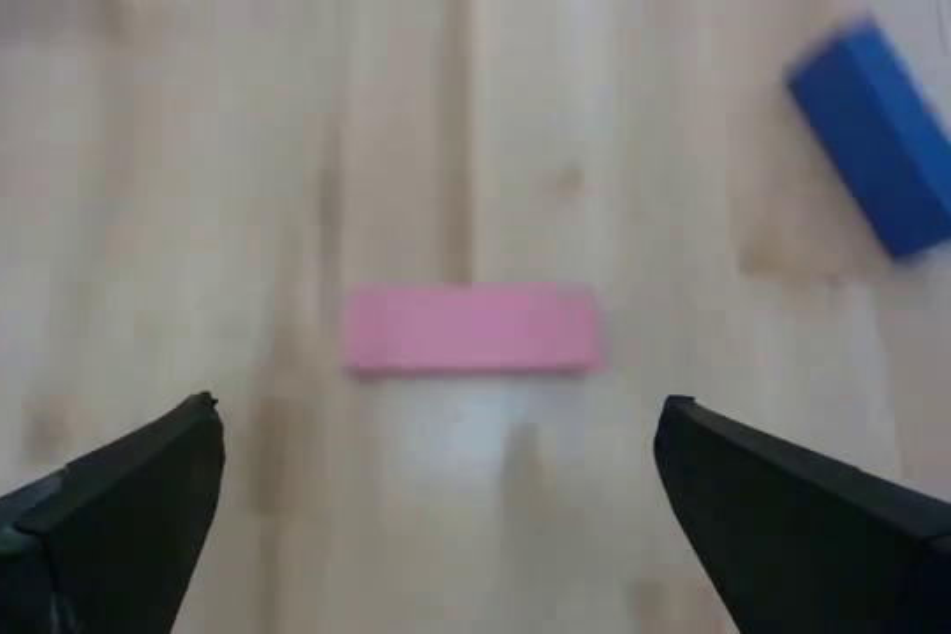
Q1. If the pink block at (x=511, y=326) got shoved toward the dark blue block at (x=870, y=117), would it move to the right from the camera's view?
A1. yes

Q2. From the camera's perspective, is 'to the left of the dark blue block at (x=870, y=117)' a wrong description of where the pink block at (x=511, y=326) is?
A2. no

